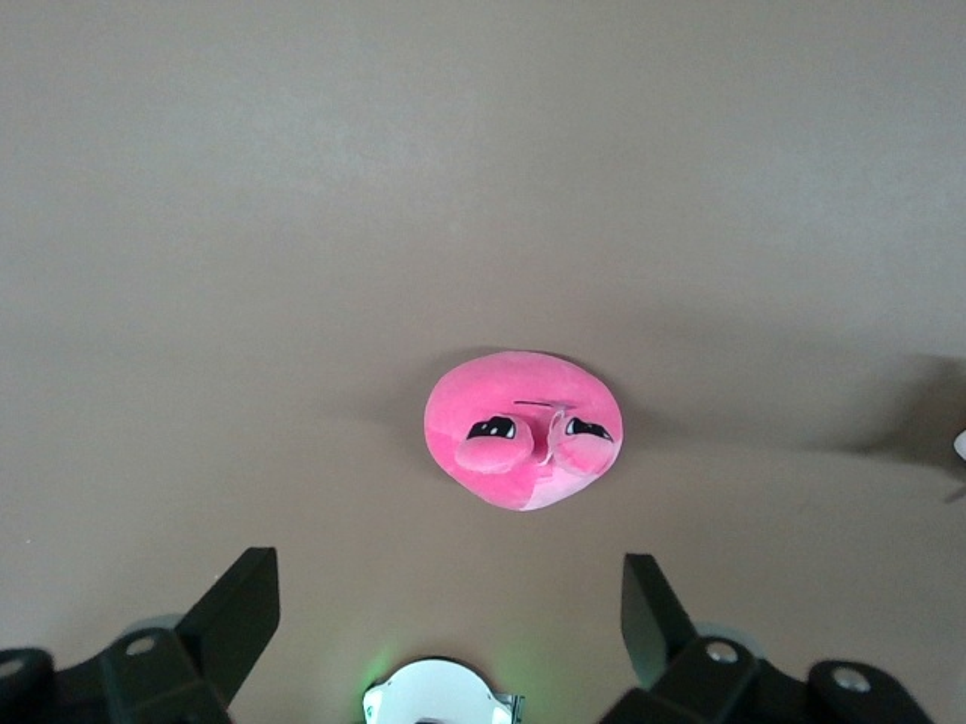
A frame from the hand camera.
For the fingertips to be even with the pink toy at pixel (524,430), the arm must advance 297mm.
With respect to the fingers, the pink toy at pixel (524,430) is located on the right.
